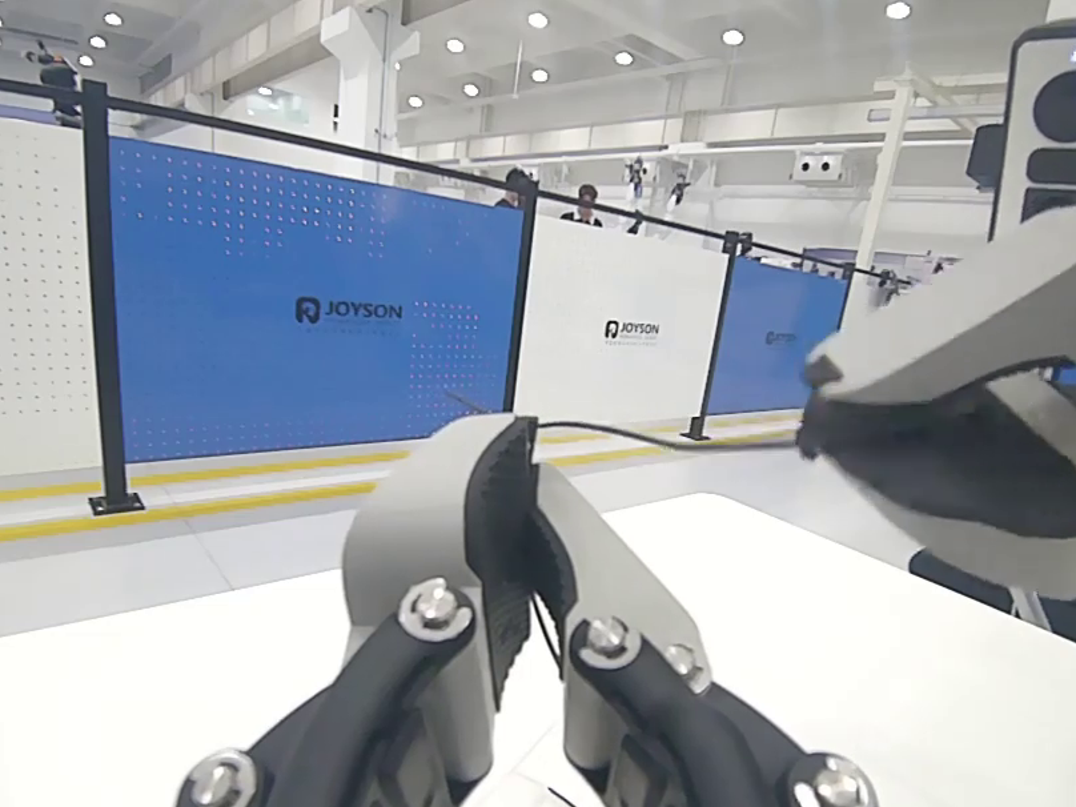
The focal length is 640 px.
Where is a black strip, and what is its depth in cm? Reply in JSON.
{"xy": [95, 97], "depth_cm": 142.5}
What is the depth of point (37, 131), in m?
1.417
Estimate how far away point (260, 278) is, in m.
1.828
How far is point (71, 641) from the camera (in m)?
0.391
